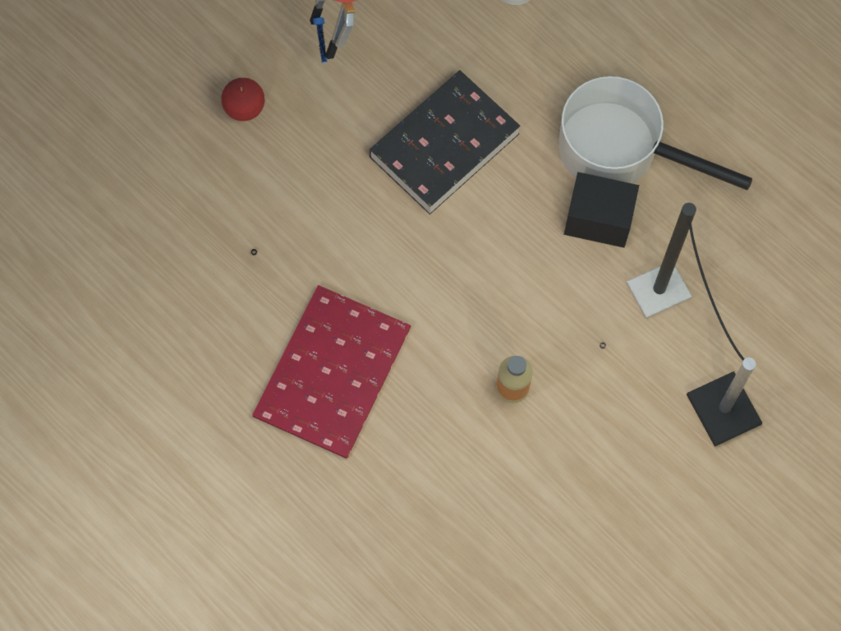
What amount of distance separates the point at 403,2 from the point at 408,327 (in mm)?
609

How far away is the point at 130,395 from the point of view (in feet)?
10.518

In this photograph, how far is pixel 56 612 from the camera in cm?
308.5

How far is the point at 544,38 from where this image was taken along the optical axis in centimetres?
343.7

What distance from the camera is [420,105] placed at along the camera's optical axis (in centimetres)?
335.2

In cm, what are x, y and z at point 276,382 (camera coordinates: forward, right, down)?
(320.6, -23.6, 10.9)

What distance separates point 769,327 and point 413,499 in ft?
2.174

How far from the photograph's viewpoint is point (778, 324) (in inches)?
128.53

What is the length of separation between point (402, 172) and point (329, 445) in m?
0.486

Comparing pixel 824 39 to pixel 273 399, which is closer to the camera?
pixel 273 399

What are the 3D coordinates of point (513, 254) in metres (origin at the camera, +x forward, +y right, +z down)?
(3.300, 0.157, -0.103)

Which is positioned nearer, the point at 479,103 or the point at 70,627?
the point at 70,627

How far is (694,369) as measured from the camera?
323.6 centimetres

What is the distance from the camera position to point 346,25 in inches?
126.96

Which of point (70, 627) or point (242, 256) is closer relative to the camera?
point (70, 627)

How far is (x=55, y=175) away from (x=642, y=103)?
100.6 centimetres

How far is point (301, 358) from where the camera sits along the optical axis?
10.567 feet
